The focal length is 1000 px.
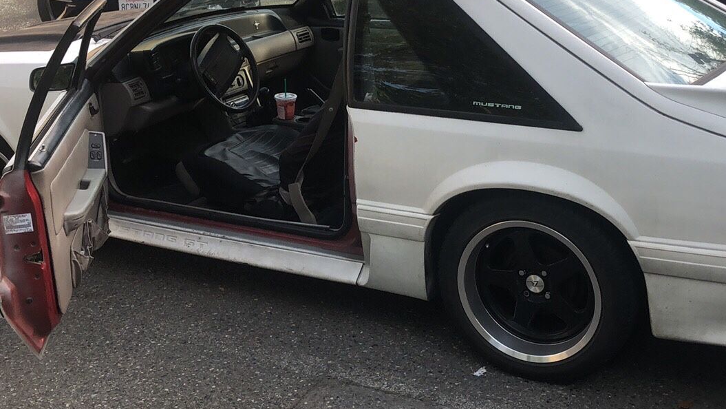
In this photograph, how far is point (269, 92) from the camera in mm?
5013

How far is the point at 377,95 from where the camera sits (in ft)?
11.9

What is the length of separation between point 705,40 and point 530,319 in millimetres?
1263

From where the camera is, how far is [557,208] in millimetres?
3298

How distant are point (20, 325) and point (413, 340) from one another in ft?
4.82

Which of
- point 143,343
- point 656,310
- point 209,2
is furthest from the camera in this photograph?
point 209,2

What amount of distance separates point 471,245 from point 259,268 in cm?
122

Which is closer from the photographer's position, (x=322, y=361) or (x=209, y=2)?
(x=322, y=361)

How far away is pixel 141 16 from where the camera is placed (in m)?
4.07

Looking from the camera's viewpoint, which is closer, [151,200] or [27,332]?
[27,332]

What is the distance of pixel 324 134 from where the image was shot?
3936 millimetres

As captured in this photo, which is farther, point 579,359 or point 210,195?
point 210,195

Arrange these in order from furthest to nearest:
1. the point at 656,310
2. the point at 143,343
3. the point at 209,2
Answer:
the point at 209,2 → the point at 143,343 → the point at 656,310

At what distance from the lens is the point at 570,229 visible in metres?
3.28

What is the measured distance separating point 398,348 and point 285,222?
2.20ft

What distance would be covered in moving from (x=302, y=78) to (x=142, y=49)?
104 centimetres

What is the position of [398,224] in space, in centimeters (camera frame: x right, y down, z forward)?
(13, 7, 362)

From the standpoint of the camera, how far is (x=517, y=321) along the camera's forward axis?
359 cm

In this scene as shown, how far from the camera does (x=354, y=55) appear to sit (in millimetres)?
3656

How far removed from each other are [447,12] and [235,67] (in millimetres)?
1292

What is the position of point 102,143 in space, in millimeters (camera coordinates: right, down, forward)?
(-1055, -247, 4050)

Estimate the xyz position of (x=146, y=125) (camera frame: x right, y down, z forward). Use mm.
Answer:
(-960, -350, 4435)

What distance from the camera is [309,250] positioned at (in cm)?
393
